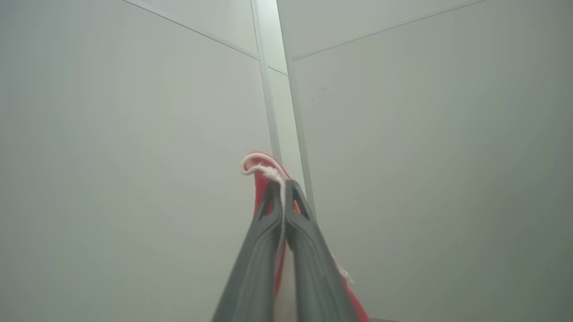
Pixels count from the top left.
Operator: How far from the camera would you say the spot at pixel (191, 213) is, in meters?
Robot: 0.621
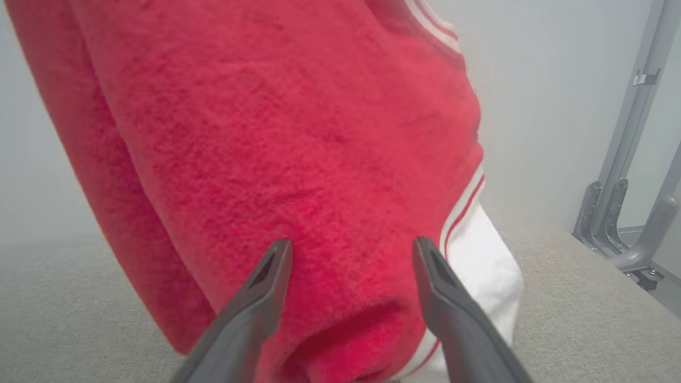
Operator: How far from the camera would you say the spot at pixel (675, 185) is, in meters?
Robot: 0.612
